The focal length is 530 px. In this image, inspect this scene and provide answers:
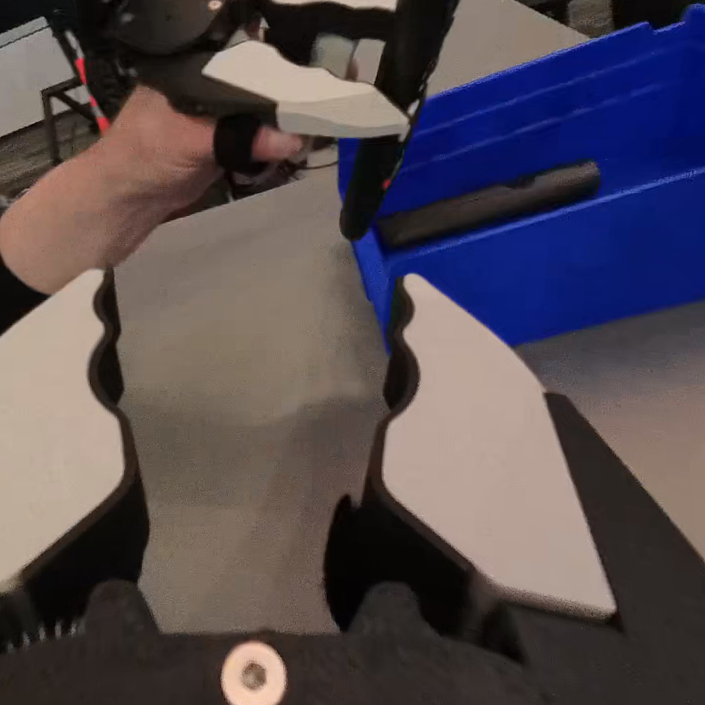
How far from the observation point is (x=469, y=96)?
447 millimetres

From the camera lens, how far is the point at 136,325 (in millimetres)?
491

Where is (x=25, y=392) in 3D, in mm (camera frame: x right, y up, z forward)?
(-54, -6, 79)

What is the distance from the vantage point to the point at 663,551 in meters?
0.08

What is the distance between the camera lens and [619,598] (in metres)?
0.07

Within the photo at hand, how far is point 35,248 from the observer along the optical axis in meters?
0.32

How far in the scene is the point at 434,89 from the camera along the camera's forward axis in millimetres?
937

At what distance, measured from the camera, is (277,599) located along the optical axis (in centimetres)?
28.3

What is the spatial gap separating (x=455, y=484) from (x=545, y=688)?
1.03 inches

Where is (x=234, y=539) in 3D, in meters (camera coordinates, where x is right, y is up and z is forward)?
(-0.072, -0.108, 0.312)

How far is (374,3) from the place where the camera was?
0.775ft

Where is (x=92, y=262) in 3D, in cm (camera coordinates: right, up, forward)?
(-17.8, 6.2, 32.8)

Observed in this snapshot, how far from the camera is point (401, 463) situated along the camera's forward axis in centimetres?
8.0
